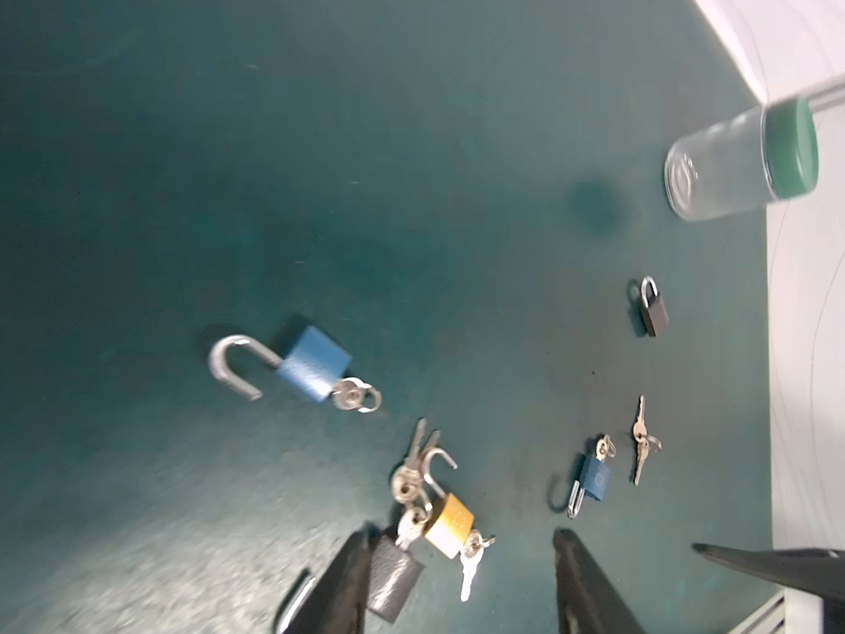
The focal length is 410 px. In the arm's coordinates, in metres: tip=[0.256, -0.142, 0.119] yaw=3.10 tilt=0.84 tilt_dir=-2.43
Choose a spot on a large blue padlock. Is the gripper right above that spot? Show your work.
Large blue padlock: pixel (316, 362)
Where the gripper would land: (292, 463)
Gap right in the picture ≈ 0.006 m
Gap up in the picture ≈ 0.041 m
Picture right, in the arm's axes = (cos(yaw), sin(yaw)) = (cos(3.10), sin(3.10)) = (-0.999, 0.042)
Picture up, in the arm's axes = (-sin(yaw), cos(yaw)) = (-0.042, -0.999)
Move = gap right · picture right + gap up · picture up = 0.006 · (-0.999, 0.042) + 0.041 · (-0.042, -0.999) = (-0.008, -0.041) m
Goal = tip + move = (0.256, -0.142) + (-0.008, -0.041) = (0.248, -0.183) m
Distance to move = √((-0.008)² + (-0.041)²) = 0.042 m
Lined up (within 0.02 m)? 0.042 ≥ 0.02, so no
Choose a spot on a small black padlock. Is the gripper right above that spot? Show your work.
Small black padlock: pixel (654, 314)
Where the gripper would land: (292, 463)
Gap right in the picture ≈ 0.321 m
Gap up in the picture ≈ 0.079 m
Picture right, in the arm's axes = (cos(yaw), sin(yaw)) = (cos(3.10), sin(3.10)) = (-0.999, 0.042)
Picture up, in the arm's axes = (-sin(yaw), cos(yaw)) = (-0.042, -0.999)
Move = gap right · picture right + gap up · picture up = 0.321 · (-0.999, 0.042) + 0.079 · (-0.042, -0.999) = (-0.324, -0.065) m
Goal = tip + move = (0.256, -0.142) + (-0.324, -0.065) = (-0.068, -0.207) m
Distance to move = √((-0.324)² + (-0.065)²) = 0.330 m
Lined up (within 0.02 m)? 0.330 ≥ 0.02, so no
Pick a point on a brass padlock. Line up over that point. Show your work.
Brass padlock: pixel (449, 528)
Where the gripper would land: (292, 463)
Gap right in the picture ≈ 0.081 m
Gap up in the picture ≈ -0.044 m
Picture right, in the arm's axes = (cos(yaw), sin(yaw)) = (cos(3.10), sin(3.10)) = (-0.999, 0.042)
Picture up, in the arm's axes = (-sin(yaw), cos(yaw)) = (-0.042, -0.999)
Move = gap right · picture right + gap up · picture up = 0.081 · (-0.999, 0.042) + (-0.044) · (-0.042, -0.999) = (-0.079, 0.047) m
Goal = tip + move = (0.256, -0.142) + (-0.079, 0.047) = (0.177, -0.095) m
Distance to move = √((-0.079)² + 0.047²) = 0.092 m
Lined up before moving (within 0.02 m)? 0.092 ≥ 0.02, so no
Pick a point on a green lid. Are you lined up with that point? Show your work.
Green lid: pixel (791, 140)
Where the gripper would land: (292, 463)
Gap right in the picture ≈ 0.364 m
Gap up in the picture ≈ 0.211 m
Picture right, in the arm's axes = (cos(yaw), sin(yaw)) = (cos(3.10), sin(3.10)) = (-0.999, 0.042)
Picture up, in the arm's axes = (-sin(yaw), cos(yaw)) = (-0.042, -0.999)
Move = gap right · picture right + gap up · picture up = 0.364 · (-0.999, 0.042) + 0.211 · (-0.042, -0.999) = (-0.372, -0.196) m
Goal = tip + move = (0.256, -0.142) + (-0.372, -0.196) = (-0.116, -0.338) m
Distance to move = √((-0.372)² + (-0.196)²) = 0.420 m
Lined up (within 0.02 m)? 0.420 ≥ 0.02, so no
